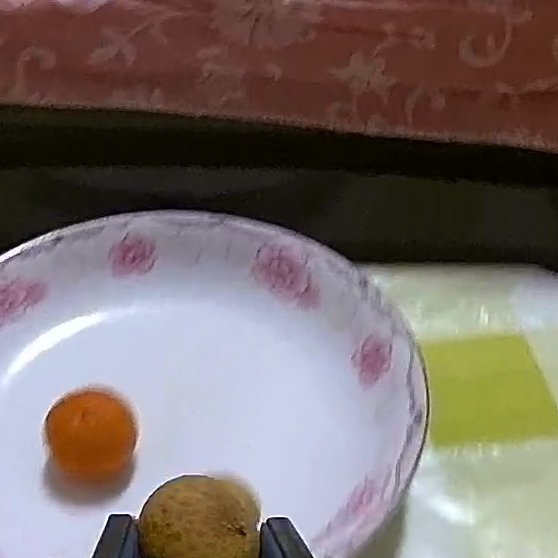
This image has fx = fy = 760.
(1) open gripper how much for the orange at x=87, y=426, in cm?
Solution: About 3.0 cm.
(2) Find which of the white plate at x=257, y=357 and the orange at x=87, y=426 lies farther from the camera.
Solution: The white plate.
